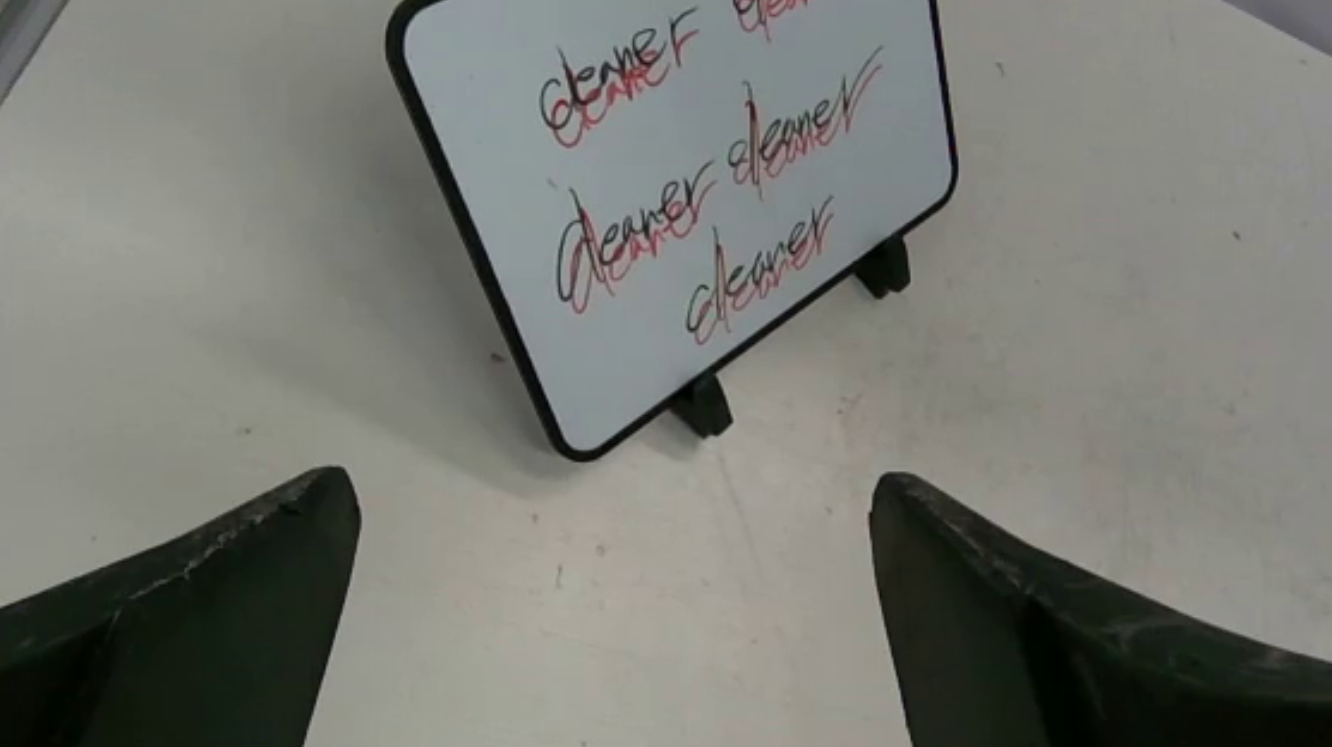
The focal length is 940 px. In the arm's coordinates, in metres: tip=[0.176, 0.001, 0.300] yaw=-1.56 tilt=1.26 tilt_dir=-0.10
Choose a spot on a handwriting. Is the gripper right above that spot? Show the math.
Handwriting: at (578, 99)
Spot straight below the gripper: (415, 644)
Error right in the picture ≈ 0.034 m
Error up in the picture ≈ 0.207 m
Picture right, in the arm's axes = (cos(yaw), sin(yaw)) = (cos(-1.56), sin(-1.56)) = (0.011, -1.000)
Picture up, in the arm's axes = (-sin(yaw), cos(yaw)) = (1.000, 0.011)
Move = error right · picture right + error up · picture up = 0.034 · (0.011, -1.000) + 0.207 · (1.000, 0.011) = (0.207, -0.032) m
Goal = tip + move = (0.176, 0.001) + (0.207, -0.032) = (0.383, -0.031) m
Length of the move = √(0.207² + (-0.032)²) = 0.209 m
Lined up (within 0.02 m)? 0.209 ≥ 0.02, so no
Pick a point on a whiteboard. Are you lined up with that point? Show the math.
Whiteboard: at (679, 106)
Spot straight below the gripper: (415, 644)
Error right in the picture ≈ 0.082 m
Error up in the picture ≈ 0.223 m
Picture right, in the arm's axes = (cos(yaw), sin(yaw)) = (cos(-1.56), sin(-1.56)) = (0.011, -1.000)
Picture up, in the arm's axes = (-sin(yaw), cos(yaw)) = (1.000, 0.011)
Move = error right · picture right + error up · picture up = 0.082 · (0.011, -1.000) + 0.223 · (1.000, 0.011) = (0.224, -0.080) m
Goal = tip + move = (0.176, 0.001) + (0.224, -0.080) = (0.400, -0.079) m
Length of the move = √(0.224² + (-0.080)²) = 0.238 m
Lined up (within 0.02 m)? 0.238 ≥ 0.02, so no
